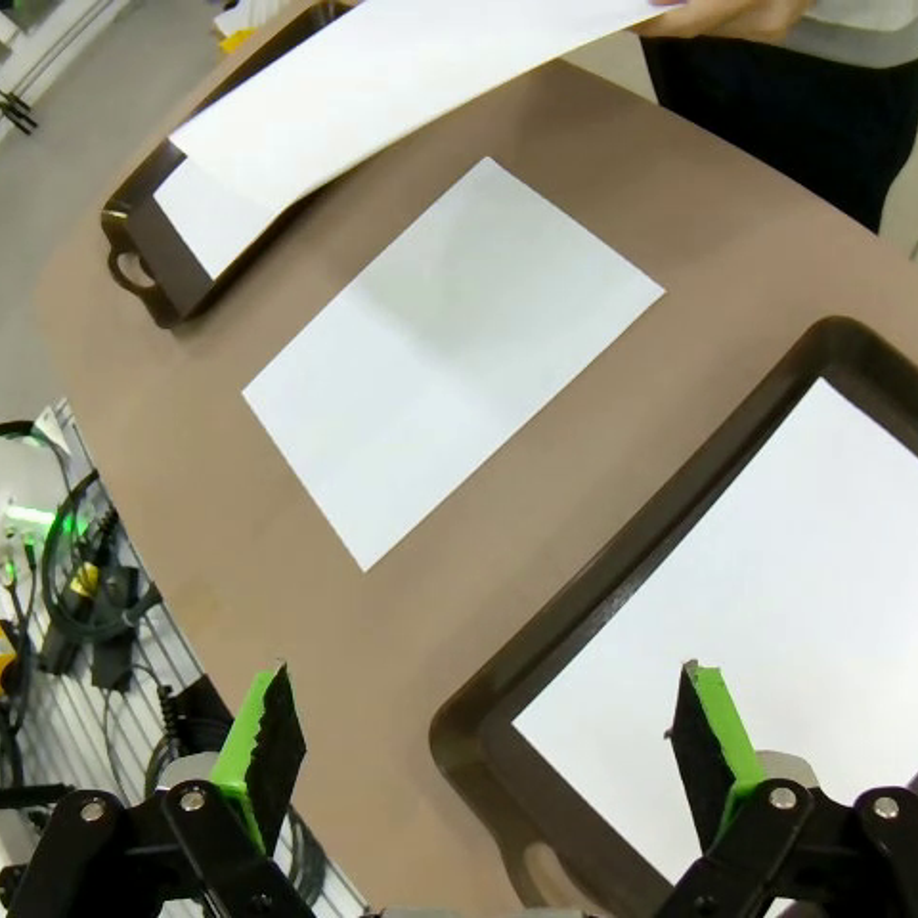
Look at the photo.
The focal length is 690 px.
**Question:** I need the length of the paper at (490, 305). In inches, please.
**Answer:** I'd guess 11.6in.

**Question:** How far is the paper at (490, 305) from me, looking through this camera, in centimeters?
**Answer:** Maybe 51.2cm.

